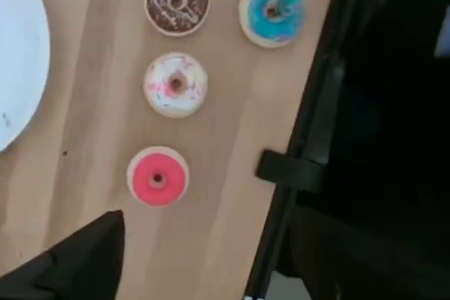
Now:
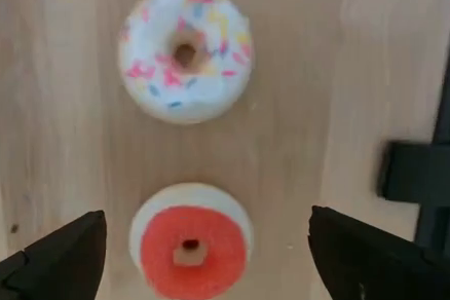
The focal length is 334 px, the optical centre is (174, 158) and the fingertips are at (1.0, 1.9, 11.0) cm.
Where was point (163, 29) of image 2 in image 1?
[169, 71]
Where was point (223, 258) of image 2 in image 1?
[173, 185]
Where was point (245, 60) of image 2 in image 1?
[201, 93]
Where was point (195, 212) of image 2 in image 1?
[165, 158]
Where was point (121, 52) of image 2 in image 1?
[147, 77]
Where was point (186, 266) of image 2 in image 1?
[154, 187]
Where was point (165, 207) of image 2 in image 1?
[151, 153]
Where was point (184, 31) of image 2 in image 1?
[178, 74]
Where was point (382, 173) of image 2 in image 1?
[258, 163]
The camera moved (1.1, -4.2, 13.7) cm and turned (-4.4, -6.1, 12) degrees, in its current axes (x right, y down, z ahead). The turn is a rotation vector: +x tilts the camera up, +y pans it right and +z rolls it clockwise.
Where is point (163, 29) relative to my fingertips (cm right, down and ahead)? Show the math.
Match in image 1: (169, 71)
Lens distortion: small
With the camera's turn undone = (169, 71) rotated by (4.4, 6.1, -12) degrees = (183, 42)
Disparity in x = 183 - 163 = 20 px
Pixels from centre = 183 - 174 = 9 px
Depth = (focal length * move right - pixels from centre * move ahead) / disparity = (334 * 1.1 - 9 * 13.7) / 20 = (367.4 - 123.3) / 20 = 244.1 / 20 = 12.2 cm
Right of the camera = (x - centre x) * depth / focal length = (163 - 174) * 12.2 / 334 = -0.4 cm
Down from the camera = (y - centre y) * depth / focal length = (29 - 158) * 12.2 / 334 = -4.7 cm
From the fingertips = (right, down, depth) - fingertips = (-0.4, -4.7, 12.2) - (1.0, 1.9, 11.0) = (-1.4, -6.6, 1.2) cm
Would closing now pinch that exact spot? no
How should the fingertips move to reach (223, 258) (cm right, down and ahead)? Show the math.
Match in image 1: (173, 185)
Lens distortion: small
With the camera's turn undone = (173, 185) rotated by (4.4, 6.1, -12) degrees = (211, 155)
Disparity in y = 155 - 258 = -103 px
Pixels from centre = 155 - 158 = -3 px
Depth = (focal length * move down - pixels from centre * move ahead) / disparity = (334 * (-4.2) - (-3) * 13.7) / (-103) = (-1402.8 - (-41.1)) / (-103) = -1361.7 / (-103) = 13.2 cm
Right of the camera = (x - centre x) * depth / focal length = (223 - 174) * 13.2 / 334 = 1.9 cm
Down from the camera = (y - centre y) * depth / focal length = (258 - 158) * 13.2 / 334 = 4.0 cm
From the fingertips = (right, down, depth) - fingertips = (1.9, 4.0, 13.2) - (1.0, 1.9, 11.0) = (0.9, 2.1, 2.2) cm
Would closing now pinch that exact spot? no
